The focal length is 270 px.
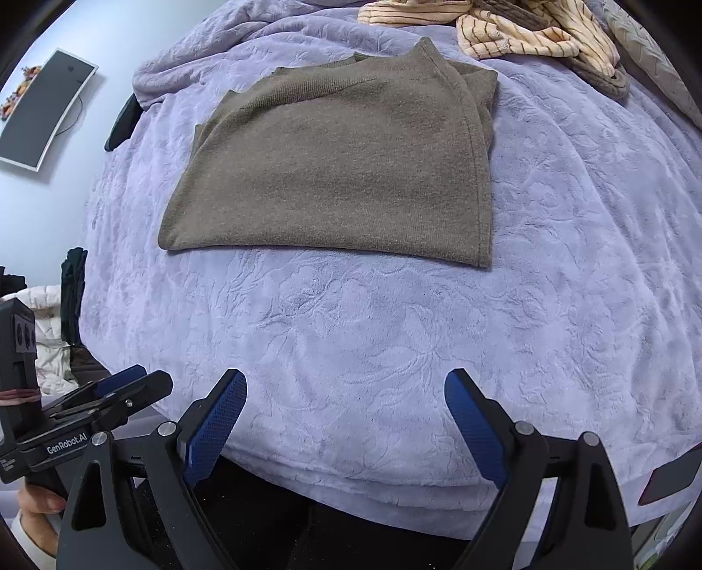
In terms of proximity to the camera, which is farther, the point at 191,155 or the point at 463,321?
the point at 191,155

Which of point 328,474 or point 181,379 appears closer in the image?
point 328,474

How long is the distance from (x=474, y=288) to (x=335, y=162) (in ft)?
0.586

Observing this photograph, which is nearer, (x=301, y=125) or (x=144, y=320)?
(x=301, y=125)

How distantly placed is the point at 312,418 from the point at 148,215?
0.448 m

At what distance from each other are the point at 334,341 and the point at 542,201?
22.8cm

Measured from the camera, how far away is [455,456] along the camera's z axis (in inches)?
7.12

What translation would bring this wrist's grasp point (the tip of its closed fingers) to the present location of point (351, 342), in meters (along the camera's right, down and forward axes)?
(0.006, 0.000, 0.095)

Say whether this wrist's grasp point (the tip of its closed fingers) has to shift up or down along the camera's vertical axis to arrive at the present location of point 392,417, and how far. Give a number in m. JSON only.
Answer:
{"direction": "down", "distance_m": 0.060}

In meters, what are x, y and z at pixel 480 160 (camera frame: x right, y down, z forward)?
(0.122, -0.123, 0.195)

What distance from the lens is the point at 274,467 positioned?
0.805 ft

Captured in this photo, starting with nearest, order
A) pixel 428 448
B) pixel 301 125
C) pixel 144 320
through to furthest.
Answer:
pixel 428 448 < pixel 301 125 < pixel 144 320

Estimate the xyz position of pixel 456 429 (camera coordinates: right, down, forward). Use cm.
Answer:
(9.0, 10.5, 18.4)

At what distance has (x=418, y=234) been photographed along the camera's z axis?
0.692 feet

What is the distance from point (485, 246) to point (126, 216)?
2.105ft

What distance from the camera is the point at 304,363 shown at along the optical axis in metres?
0.236

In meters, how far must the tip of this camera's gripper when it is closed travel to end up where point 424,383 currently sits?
0.099

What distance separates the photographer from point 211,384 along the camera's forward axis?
0.895ft

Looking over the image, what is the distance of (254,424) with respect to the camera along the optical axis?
0.244 metres

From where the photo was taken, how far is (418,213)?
21.8cm

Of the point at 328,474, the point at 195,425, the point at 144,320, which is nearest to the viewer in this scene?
the point at 195,425

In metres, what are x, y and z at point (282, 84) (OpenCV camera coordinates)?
(-0.085, -0.300, 0.282)

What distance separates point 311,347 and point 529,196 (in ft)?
0.794

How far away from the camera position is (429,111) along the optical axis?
21.8 cm

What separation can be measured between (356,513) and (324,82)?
20.44 inches

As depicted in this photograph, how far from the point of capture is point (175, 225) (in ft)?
1.074

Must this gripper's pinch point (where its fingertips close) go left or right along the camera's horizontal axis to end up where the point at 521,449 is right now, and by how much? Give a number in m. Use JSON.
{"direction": "right", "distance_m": 0.052}
